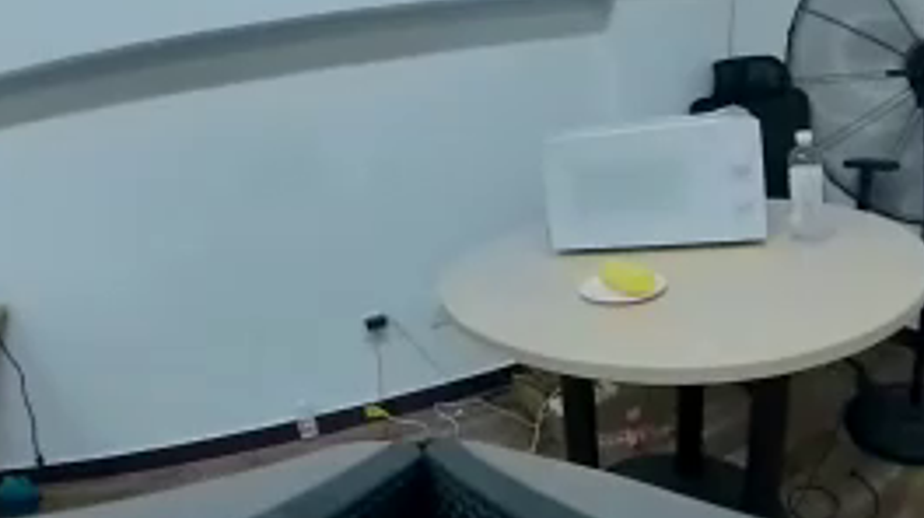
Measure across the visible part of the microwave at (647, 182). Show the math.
Real size ≈ 44.3 cm
Endpoints: (549, 189), (762, 174)
Size in the image = √((762 - 549)² + (189 - 174)²) = 214 px
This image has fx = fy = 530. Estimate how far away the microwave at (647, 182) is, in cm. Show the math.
Depth = focal length × real size / size in the image = 530 × 44.3 / 214 = 109.7 cm
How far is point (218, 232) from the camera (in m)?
1.726
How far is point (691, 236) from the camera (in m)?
1.029
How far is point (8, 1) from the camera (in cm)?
137.4
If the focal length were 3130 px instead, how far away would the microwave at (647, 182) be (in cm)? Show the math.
Depth = focal length × real size / size in the image = 3130 × 44.3 / 214 = 647.9 cm
